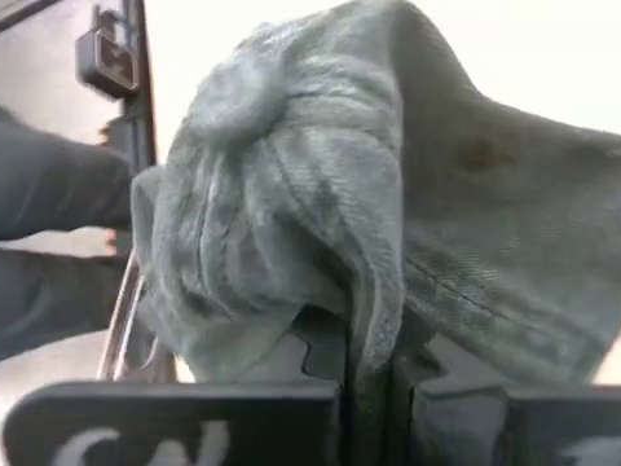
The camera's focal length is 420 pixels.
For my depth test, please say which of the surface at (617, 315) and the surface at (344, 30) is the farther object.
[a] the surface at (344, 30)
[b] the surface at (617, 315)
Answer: b
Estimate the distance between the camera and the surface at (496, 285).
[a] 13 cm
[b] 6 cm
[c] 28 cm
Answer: a
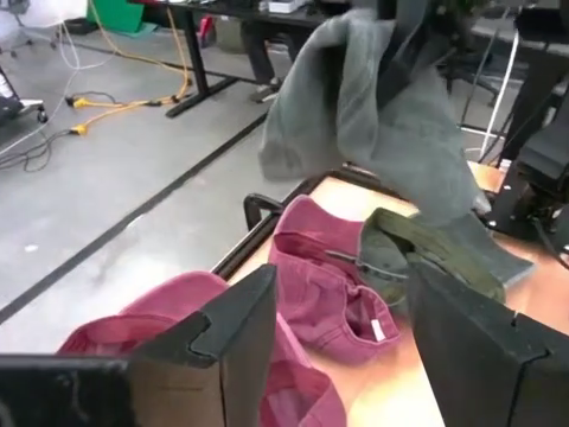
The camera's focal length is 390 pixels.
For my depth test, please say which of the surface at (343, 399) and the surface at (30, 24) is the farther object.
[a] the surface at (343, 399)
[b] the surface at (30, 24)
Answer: b
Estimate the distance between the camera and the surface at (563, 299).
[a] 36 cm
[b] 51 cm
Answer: b
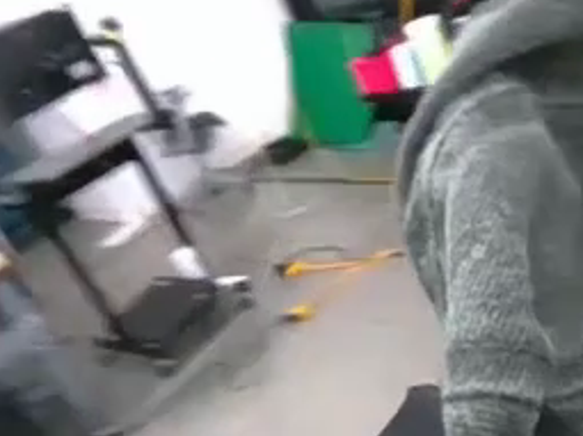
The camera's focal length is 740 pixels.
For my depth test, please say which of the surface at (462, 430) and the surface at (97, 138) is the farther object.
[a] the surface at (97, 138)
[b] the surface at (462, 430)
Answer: a
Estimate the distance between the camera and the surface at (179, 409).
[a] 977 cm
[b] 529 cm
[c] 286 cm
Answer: c
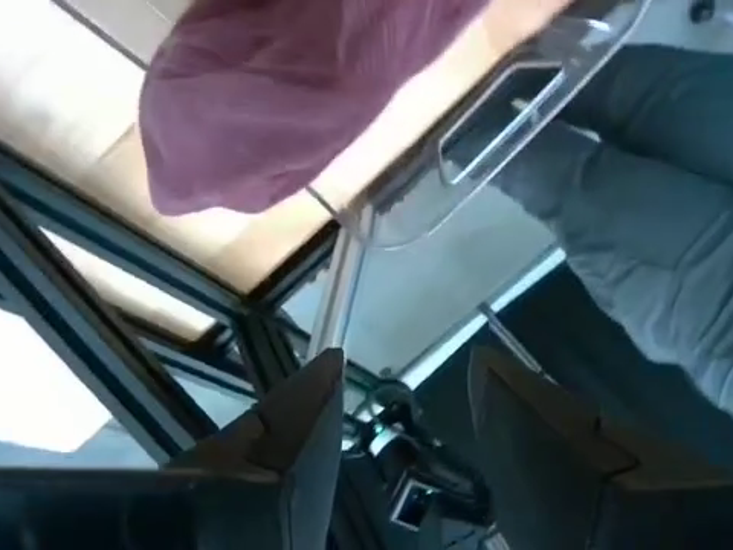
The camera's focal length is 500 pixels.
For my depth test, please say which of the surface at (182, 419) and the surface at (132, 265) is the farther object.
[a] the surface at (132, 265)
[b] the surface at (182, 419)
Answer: a
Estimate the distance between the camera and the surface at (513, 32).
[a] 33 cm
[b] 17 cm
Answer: a
